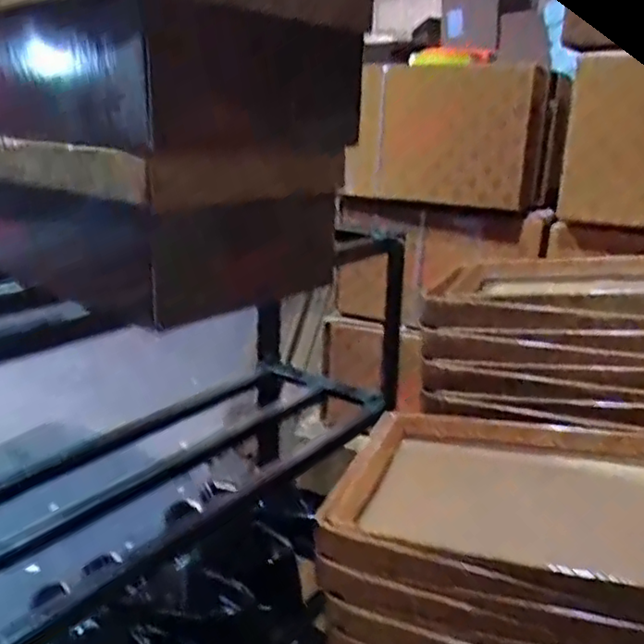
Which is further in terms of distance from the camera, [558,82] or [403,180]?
[403,180]

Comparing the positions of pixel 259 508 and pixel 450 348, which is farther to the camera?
pixel 259 508

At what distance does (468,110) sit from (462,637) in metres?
0.653

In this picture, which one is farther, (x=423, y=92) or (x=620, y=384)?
(x=423, y=92)

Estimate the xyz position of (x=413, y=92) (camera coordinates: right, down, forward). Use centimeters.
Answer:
(13.2, -33.2, 90.3)

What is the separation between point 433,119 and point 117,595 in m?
0.749

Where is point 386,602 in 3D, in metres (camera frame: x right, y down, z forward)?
(0.054, 0.235, 0.523)

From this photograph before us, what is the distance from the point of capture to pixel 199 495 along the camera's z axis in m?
1.002

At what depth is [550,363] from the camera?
680mm

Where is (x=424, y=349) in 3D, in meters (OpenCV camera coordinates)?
(0.116, 0.031, 0.710)

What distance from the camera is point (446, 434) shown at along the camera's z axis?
2.248 feet

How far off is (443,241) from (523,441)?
0.476 m

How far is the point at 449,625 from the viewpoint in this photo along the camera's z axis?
1.658 feet

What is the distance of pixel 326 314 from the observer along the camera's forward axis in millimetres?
1159

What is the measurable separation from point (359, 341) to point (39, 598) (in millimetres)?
630

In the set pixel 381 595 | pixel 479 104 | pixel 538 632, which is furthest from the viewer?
pixel 479 104

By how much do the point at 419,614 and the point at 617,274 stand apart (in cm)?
61.7

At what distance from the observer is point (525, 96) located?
0.811 meters

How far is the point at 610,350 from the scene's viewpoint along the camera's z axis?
0.644 metres

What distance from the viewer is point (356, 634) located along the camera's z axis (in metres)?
0.547

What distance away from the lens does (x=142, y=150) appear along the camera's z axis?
37.1 cm

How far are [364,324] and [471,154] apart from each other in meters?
0.368

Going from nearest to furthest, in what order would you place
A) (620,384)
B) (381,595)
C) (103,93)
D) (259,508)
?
(103,93) < (381,595) < (620,384) < (259,508)
